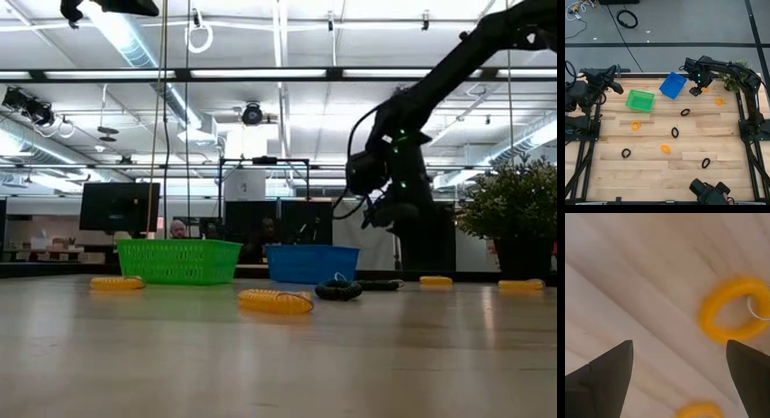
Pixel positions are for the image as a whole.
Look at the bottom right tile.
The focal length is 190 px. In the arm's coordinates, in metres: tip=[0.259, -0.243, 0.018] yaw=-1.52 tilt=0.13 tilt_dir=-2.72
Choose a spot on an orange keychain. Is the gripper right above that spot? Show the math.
Orange keychain: pixel (738, 310)
Where the gripper would land: (676, 324)
Error right in the image ≈ 0.045 m
Error up in the image ≈ 0.009 m
Image right, in the arm's axes = (cos(yaw), sin(yaw)) = (cos(-1.52), sin(-1.52)) = (0.051, -0.999)
Image up, in the arm's axes = (-sin(yaw), cos(yaw)) = (0.999, 0.051)
Move = error right × image right + error up × image up = 0.045 × (0.051, -0.999) + 0.009 × (0.999, 0.051) = (0.011, -0.044) m
New position = tip + move = (0.259, -0.243) + (0.011, -0.044) = (0.270, -0.287) m
Length of the move = √(0.011² + (-0.044)²) = 0.045 m
Lined up (within 0.02 m)? 0.045 ≥ 0.02, so no
